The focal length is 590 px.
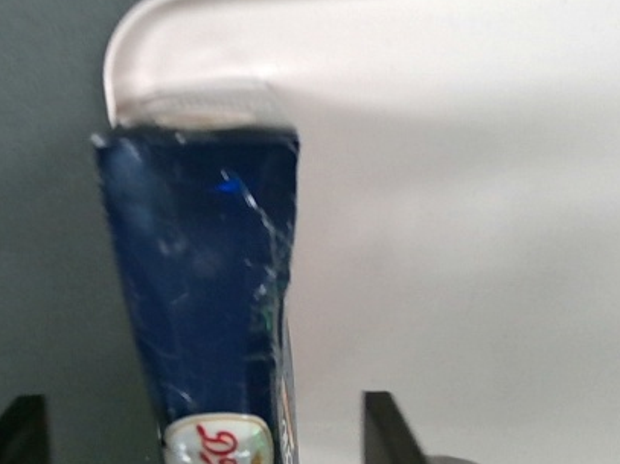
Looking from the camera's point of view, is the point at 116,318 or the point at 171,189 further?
the point at 116,318

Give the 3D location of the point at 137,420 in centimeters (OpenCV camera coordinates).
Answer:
(-6.4, 7.0, 21.5)

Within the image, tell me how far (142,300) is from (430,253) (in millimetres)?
100

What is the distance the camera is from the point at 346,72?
0.17m

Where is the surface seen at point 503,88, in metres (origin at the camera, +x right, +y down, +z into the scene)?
(0.057, -0.043, 0.182)

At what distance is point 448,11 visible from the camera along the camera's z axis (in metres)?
0.17

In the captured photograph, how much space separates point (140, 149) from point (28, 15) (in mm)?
63

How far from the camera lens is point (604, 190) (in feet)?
0.66

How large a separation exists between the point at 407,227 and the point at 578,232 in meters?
0.06

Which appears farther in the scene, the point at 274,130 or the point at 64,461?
the point at 64,461

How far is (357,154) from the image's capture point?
0.18 m

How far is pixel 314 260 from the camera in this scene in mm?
195

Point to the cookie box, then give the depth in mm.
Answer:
(207, 309), 142 mm

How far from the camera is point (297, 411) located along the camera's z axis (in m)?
0.22

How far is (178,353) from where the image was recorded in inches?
5.70

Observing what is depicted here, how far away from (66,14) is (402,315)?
0.14m

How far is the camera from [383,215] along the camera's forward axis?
0.632ft

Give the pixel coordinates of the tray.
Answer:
(514,218)
